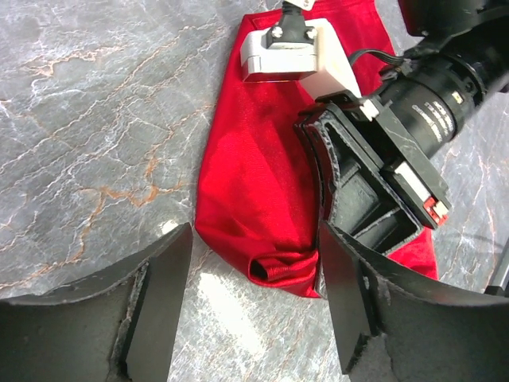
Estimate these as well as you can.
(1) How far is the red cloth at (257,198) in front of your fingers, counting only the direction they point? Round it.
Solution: Around 5 centimeters to go.
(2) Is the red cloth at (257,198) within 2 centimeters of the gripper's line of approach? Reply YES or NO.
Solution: NO
